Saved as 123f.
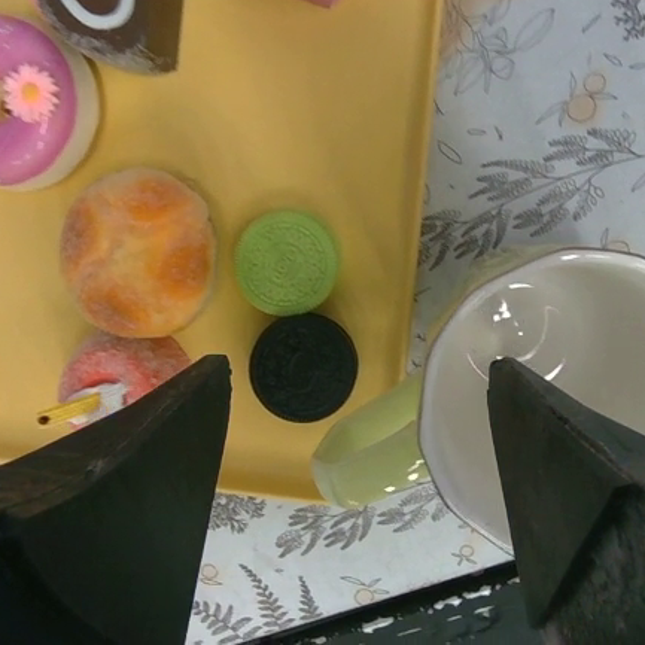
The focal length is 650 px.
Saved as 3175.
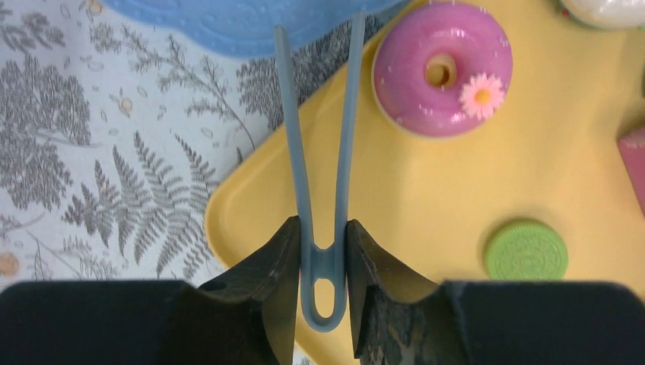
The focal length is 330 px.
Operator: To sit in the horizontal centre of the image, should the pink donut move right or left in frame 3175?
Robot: Left.
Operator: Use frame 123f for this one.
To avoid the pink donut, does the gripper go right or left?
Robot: Right.
